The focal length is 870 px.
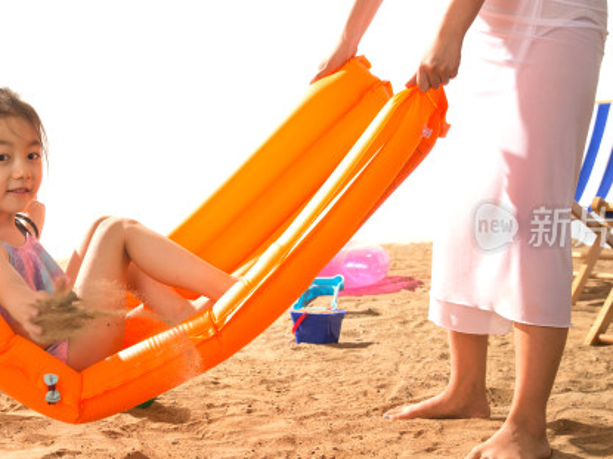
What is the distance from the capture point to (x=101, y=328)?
6.52 feet

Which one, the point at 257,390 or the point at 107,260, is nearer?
the point at 107,260

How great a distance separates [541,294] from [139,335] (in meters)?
1.00

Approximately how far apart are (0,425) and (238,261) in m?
0.81

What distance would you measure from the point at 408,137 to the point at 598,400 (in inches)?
50.3

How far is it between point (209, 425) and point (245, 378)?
1.88 ft

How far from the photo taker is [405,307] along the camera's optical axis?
4273mm

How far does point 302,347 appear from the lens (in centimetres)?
353

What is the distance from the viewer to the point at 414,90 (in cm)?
207

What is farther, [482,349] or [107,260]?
[482,349]

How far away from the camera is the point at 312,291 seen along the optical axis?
4114 mm

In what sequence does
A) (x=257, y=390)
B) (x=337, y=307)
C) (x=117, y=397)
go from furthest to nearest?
1. (x=337, y=307)
2. (x=257, y=390)
3. (x=117, y=397)

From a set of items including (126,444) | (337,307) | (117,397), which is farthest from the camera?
(337,307)

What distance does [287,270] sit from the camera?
6.26ft

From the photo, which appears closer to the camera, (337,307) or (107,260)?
(107,260)

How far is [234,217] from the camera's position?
2.43 metres

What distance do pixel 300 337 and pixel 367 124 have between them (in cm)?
133

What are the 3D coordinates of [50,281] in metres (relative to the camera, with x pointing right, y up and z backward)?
(-0.65, -0.13, -2.18)

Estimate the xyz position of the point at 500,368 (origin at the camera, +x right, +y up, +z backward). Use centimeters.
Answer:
(68, -49, -320)

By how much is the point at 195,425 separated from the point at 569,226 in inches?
44.9

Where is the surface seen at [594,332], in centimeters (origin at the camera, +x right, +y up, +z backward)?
(114, -41, -364)

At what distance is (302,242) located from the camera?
1.92 meters

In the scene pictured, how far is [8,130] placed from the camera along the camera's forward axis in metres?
1.97
